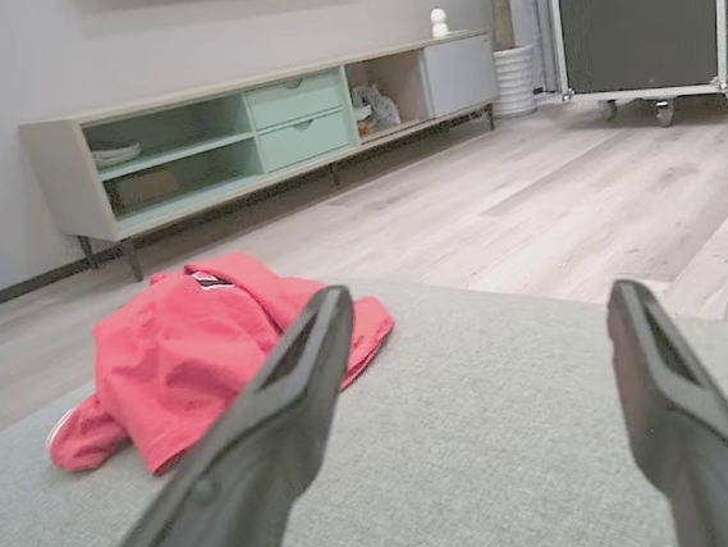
camera-to-point at (x=283, y=104) distance: 2.3 m
camera-nearest of the point at (x=653, y=31) and the point at (x=276, y=378): The point at (x=276, y=378)
nearer item, the point at (x=182, y=41) vs the point at (x=306, y=267): The point at (x=306, y=267)
depth gap the point at (x=456, y=91) vs the point at (x=149, y=101): 0.9 m
true distance the point at (x=182, y=41) to the point at (x=276, y=378): 2.5 m
